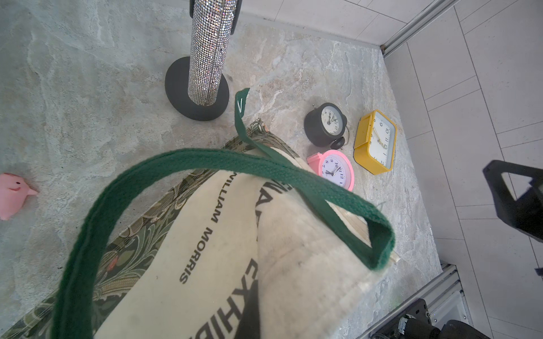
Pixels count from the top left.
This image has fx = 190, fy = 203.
**Question:** Across, is the black twin-bell alarm clock seen at <325, 123> bigger than 0.14 meters? Answer yes or no.
**Answer:** No.

**Question:** From the camera, how far is the black twin-bell alarm clock seen at <325, 123>? Measure in m. Tell me briefly.
**Answer:** Somewhere near 0.431 meters.

**Question:** I want to know how far the pink clock seen at <331, 165> is from the camera. Measure in m. Tell me briefly.
**Answer:** 0.439 meters.

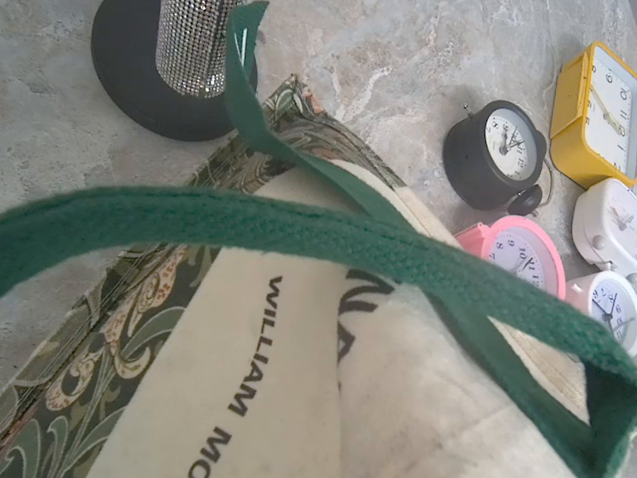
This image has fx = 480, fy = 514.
**Question:** Across, is the black clock seen at <493, 143> bigger than 0.2 meters? Answer yes or no.
**Answer:** No.

**Question:** From the camera, how far is the black clock seen at <493, 143>? Measure in m. Tell me briefly.
**Answer:** Somewhere near 0.445 meters.

**Question:** I want to know how far the pink clock seen at <512, 240> is from the camera. Measure in m. Tell me briefly.
**Answer:** 0.442 meters.

